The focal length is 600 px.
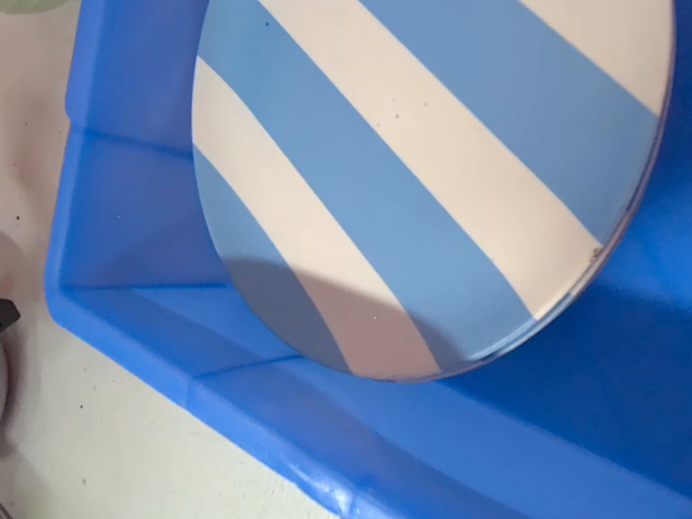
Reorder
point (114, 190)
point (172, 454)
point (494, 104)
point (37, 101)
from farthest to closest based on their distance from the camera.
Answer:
point (37, 101) > point (172, 454) > point (114, 190) > point (494, 104)

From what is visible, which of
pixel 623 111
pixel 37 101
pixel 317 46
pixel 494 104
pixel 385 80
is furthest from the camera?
pixel 37 101

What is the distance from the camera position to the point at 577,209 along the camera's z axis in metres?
0.172

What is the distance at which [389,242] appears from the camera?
0.718 ft

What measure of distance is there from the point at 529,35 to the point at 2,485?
52.1cm

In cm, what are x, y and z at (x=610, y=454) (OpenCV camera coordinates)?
(9.5, 6.5, 20.2)

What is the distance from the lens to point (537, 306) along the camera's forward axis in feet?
0.584

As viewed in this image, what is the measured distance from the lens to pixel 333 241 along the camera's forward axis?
0.236 meters

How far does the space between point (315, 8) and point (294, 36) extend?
0.014m

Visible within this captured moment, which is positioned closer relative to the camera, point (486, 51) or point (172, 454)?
point (486, 51)

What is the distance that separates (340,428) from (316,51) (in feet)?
0.457

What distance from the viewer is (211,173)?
0.275m

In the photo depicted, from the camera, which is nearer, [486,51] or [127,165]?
[486,51]

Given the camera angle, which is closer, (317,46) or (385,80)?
(385,80)

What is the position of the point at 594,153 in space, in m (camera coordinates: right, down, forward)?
(0.074, -0.030, 0.169)

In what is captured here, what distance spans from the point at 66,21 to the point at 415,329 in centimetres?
40.1

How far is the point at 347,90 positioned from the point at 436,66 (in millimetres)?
40

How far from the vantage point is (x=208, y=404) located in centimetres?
19.9

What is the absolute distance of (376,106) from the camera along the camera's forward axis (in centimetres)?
22.4

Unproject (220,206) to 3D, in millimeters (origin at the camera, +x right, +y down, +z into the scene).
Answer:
(-53, -22, 272)

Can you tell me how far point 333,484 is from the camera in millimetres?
164

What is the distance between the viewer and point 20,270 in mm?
509

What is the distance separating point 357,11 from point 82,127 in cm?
12.2
